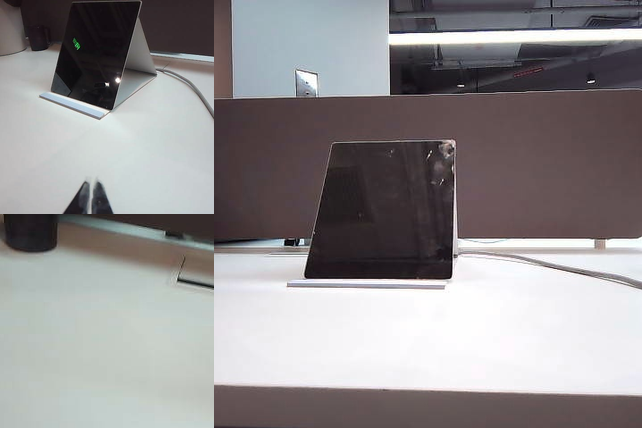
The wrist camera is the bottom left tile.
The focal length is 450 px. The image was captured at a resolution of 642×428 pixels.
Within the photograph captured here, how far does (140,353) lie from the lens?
465 millimetres

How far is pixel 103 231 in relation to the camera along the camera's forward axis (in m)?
0.76

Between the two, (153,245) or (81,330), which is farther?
(153,245)

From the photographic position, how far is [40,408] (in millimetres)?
385

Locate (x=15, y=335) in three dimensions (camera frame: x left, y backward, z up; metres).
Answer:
(0.095, -0.478, -0.015)

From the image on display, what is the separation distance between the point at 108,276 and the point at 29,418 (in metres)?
0.29

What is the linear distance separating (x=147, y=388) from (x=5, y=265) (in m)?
0.30

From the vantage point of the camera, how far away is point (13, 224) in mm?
648

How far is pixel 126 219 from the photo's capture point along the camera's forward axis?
73.4 centimetres

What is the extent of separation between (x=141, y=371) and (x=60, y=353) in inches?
3.29

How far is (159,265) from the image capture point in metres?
0.66

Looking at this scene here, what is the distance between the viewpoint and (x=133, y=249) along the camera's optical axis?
70.5 cm

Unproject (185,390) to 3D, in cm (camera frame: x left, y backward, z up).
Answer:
(-7.4, -41.6, -6.6)

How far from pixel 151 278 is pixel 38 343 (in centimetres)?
21.5

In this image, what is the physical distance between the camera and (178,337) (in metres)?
0.50

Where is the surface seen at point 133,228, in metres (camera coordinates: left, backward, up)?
(-0.043, -0.740, 0.152)

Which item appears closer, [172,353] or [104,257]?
[172,353]

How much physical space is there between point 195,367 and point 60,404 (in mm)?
144

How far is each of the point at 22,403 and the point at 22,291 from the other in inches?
8.03

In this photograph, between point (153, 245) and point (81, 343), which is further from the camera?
point (153, 245)

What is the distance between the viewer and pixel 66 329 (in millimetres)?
493
